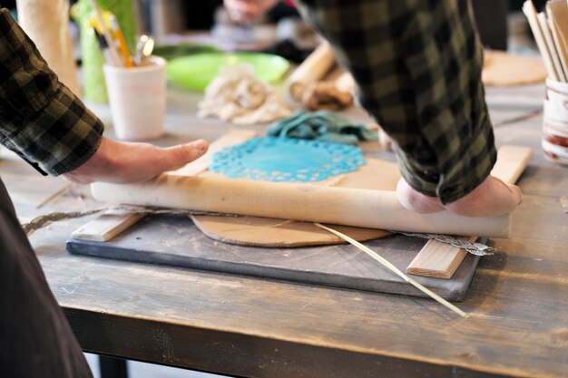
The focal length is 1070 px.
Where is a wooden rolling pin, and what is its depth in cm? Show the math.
Pixel: (295, 203)
Edge pixels: (92, 185), (509, 225)
Span in the image = √((509 − 92)² + (225 − 185)²) = 419 px
Actual span ≈ 46.0 cm
Distance = focal length × actual span / span in the image = 1070 × 46.0 / 419 = 117.5 cm
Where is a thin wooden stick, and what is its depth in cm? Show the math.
Pixel: (394, 268)
Edge pixels: (314, 223), (466, 315)
Span in the image = √((466 − 314)² + (315 − 223)²) = 178 px
Actual span ≈ 18.2 cm
Distance = focal length × actual span / span in the image = 1070 × 18.2 / 178 = 109.4 cm
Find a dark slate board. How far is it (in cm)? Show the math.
Pixel: (274, 262)
Edge pixels: (71, 240), (470, 280)
Span in the image = √((470 − 71)² + (280 − 240)²) = 401 px
Actual span ≈ 42.1 cm
Distance = focal length × actual span / span in the image = 1070 × 42.1 / 401 = 112.3 cm
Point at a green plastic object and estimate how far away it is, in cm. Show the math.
Pixel: (216, 61)
Edge pixels: (168, 72), (288, 63)
Span in the image = √((288 − 168)² + (72 − 63)²) = 120 px
Actual span ≈ 21.6 cm
Distance = focal length × actual span / span in the image = 1070 × 21.6 / 120 = 192.6 cm
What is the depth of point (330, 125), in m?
1.45
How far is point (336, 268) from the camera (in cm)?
108.6
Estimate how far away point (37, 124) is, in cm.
116.0
